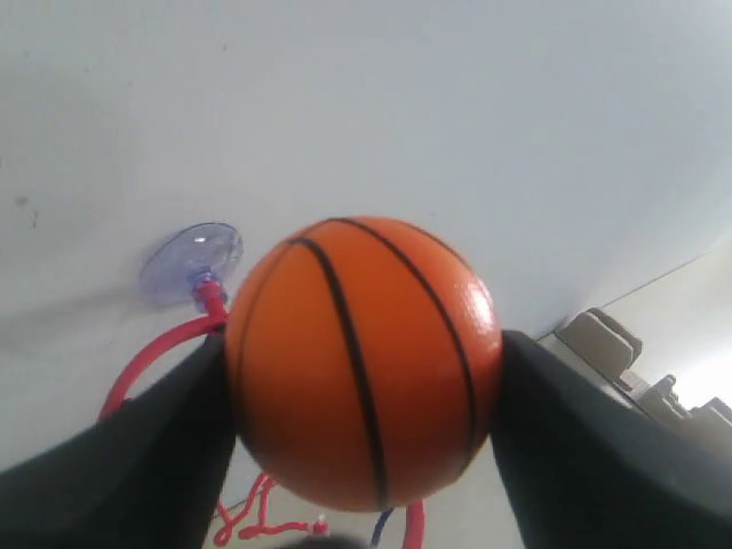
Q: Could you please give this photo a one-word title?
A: Grasp
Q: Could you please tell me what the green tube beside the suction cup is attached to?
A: The tube is red, not green.
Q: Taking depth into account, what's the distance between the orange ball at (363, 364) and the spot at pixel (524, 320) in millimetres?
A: 525 mm
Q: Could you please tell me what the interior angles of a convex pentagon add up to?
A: The interior angles of a convex pentagon add up to 540 degrees.
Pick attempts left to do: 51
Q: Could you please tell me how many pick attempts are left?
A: 51 pick attempts
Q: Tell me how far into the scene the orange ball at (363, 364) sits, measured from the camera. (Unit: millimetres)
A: 94 mm
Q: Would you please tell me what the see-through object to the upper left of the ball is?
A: It is a clear suction cup.
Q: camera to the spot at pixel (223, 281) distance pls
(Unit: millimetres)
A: 214 mm
